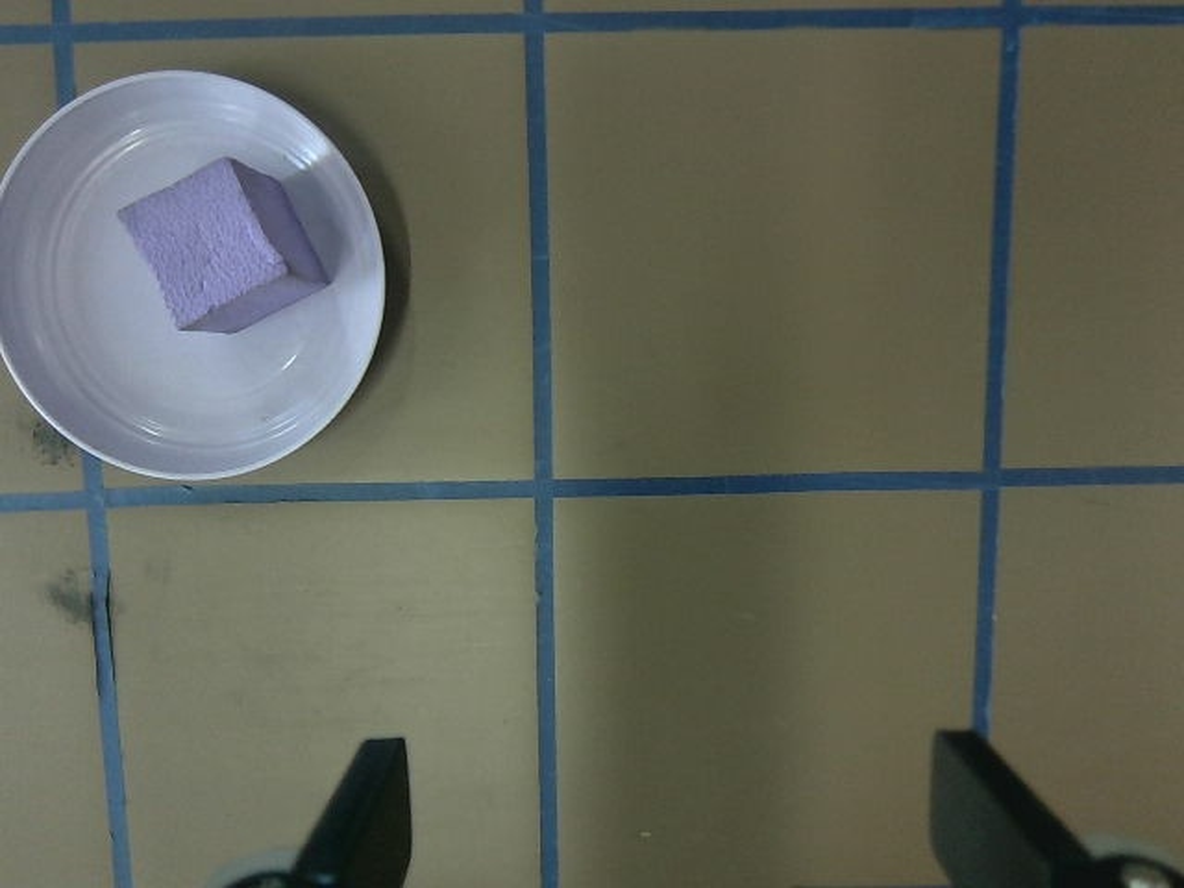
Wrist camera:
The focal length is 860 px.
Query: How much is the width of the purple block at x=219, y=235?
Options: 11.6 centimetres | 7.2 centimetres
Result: 7.2 centimetres
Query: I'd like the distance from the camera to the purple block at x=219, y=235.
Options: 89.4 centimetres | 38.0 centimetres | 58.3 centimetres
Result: 38.0 centimetres
